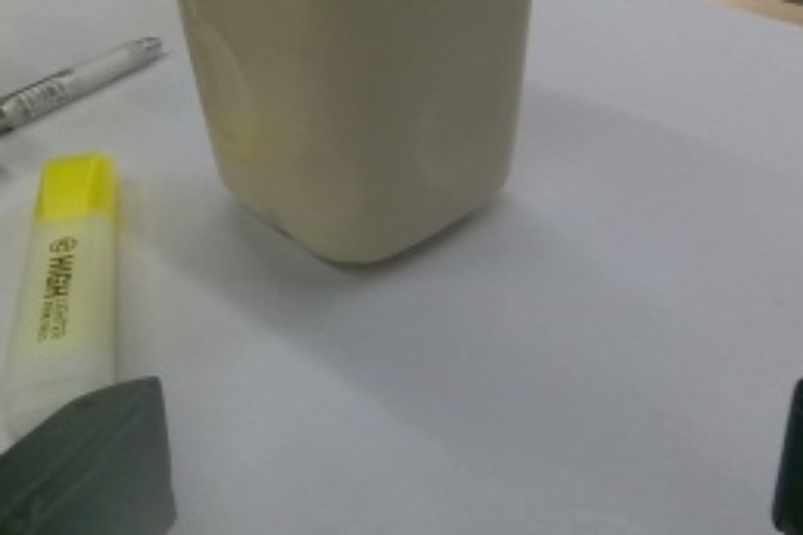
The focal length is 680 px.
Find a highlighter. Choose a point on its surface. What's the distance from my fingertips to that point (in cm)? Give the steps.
Where the fingertips would meet: pixel (462, 411), depth ≈ 11.2 cm
Highlighter: pixel (63, 334), depth ≈ 16.8 cm
Forward = object depth - fingertip depth = 16.8 - 11.2 = 5.6 cm
Right of the fingertips ≈ -9.5 cm
Down from the fingertips ≈ -1.5 cm
Total distance = √(forward² + right² + down²) = √(5.6² + (-9.5)² + (-1.5)²) = 11.1 cm
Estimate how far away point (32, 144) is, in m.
0.265
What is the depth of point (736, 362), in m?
0.180
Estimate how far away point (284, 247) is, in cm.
21.7
